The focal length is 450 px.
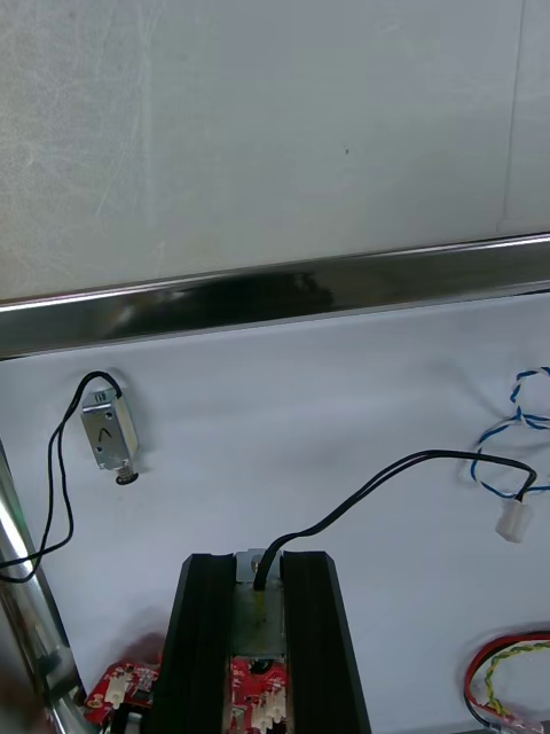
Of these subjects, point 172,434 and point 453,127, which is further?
point 172,434

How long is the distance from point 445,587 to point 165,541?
0.109 metres

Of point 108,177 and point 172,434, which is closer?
point 108,177

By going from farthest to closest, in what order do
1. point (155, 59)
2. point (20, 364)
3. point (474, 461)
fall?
point (474, 461) → point (20, 364) → point (155, 59)

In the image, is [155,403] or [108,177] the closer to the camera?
[108,177]

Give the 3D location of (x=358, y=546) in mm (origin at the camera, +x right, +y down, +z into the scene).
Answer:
(34, 69, 162)

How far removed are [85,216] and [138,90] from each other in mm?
34

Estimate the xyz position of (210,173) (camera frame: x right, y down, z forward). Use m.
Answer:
(-0.014, -0.048, 0.117)

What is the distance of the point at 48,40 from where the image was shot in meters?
0.105

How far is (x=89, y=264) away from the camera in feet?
0.404

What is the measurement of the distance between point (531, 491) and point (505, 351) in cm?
5.8

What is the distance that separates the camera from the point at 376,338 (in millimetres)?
135

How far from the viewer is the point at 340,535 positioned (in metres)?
0.160

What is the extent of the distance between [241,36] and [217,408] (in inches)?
3.88

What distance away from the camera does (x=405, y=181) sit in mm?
121

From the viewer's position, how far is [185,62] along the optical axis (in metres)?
0.108

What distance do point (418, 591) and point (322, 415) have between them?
89mm

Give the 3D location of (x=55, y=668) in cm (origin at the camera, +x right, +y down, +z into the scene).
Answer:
(-7.8, 11.7, 16.7)

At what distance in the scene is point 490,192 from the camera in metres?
0.124

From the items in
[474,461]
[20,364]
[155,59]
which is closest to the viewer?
[155,59]

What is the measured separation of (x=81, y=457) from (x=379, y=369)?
97 mm

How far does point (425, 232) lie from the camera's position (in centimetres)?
12.7

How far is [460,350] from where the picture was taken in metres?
0.138
